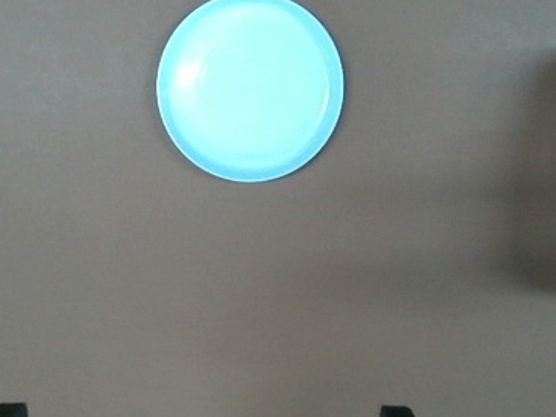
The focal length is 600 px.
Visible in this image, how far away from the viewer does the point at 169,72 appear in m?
0.583

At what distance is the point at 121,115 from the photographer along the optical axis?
1.980 ft

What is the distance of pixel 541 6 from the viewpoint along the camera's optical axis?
0.605 meters

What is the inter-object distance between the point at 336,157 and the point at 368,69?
9.3 cm

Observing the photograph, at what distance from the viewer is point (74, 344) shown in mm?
639

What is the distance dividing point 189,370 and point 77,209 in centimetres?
21.4

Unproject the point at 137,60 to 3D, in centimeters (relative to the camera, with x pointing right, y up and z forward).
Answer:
(-14.3, 15.0, 59.6)

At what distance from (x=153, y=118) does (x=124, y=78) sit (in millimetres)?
50

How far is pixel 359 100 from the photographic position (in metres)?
0.612

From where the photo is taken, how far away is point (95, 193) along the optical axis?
2.017ft

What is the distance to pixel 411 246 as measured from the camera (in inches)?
25.12

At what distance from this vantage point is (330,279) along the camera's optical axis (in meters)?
0.640

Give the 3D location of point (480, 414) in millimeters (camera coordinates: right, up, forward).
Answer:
(224, -230, 671)

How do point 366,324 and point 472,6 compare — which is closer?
point 472,6

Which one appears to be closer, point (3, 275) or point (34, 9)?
point (34, 9)

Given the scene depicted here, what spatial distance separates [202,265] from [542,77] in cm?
39.8

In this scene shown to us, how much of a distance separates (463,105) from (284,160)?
0.627ft

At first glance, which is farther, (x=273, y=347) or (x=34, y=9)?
(x=273, y=347)

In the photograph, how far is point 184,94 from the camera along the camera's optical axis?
23.28 inches

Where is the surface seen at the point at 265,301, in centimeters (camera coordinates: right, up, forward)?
(-1.4, -10.0, 64.1)

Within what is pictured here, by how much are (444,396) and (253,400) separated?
8.35 inches
